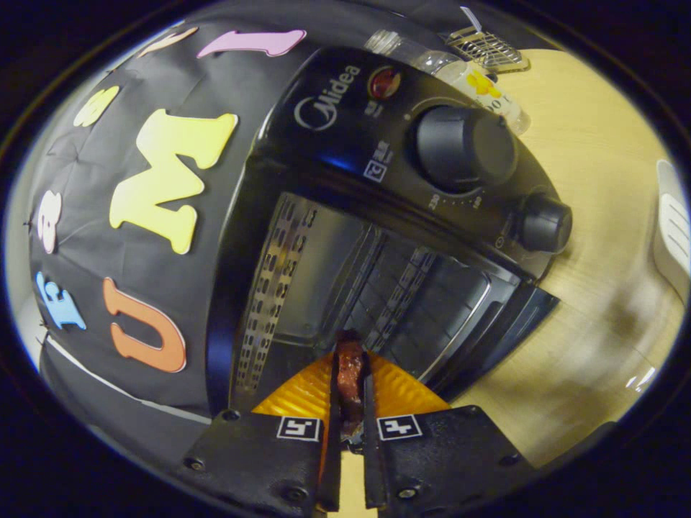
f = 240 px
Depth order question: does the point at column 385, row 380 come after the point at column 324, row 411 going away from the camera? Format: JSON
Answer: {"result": true}
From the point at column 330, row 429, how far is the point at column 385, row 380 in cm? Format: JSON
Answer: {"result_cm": 4.7}
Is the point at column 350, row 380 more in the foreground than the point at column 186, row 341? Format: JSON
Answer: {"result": true}
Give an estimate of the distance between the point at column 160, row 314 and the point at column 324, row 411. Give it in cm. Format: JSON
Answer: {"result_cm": 63.3}
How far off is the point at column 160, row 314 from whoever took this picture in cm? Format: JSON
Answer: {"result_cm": 45.9}
